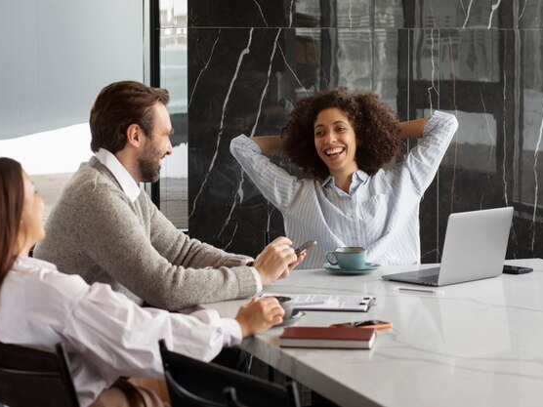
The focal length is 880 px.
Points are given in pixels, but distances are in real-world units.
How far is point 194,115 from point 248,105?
0.26 meters

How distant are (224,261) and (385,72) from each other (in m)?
1.84

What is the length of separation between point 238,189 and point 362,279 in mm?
1528

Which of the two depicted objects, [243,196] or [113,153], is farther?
[243,196]

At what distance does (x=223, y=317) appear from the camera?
217cm

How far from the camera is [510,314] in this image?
223 cm

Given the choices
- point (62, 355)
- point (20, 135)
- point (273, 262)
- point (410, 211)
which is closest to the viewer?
point (62, 355)

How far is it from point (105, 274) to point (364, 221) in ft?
3.72

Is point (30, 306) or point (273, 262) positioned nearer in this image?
point (30, 306)

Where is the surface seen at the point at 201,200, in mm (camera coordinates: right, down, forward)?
(-328, -14, 4139)

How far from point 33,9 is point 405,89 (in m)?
1.79

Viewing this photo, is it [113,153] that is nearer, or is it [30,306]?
[30,306]

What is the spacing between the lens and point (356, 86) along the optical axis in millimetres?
4224

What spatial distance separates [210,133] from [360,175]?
3.27 ft

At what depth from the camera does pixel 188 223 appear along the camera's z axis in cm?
414

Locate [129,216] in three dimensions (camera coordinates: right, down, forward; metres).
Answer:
(-0.37, 0.03, 2.30)

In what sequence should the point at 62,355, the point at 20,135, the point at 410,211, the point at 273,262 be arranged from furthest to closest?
the point at 20,135 → the point at 410,211 → the point at 273,262 → the point at 62,355

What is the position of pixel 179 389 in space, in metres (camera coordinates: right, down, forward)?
(-0.17, 0.34, 1.61)

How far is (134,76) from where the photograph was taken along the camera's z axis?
4.18 meters

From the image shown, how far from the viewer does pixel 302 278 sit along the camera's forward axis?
2.77 meters

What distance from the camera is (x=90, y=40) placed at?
4.12 m

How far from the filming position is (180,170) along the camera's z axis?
13.5 ft

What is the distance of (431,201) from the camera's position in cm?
439
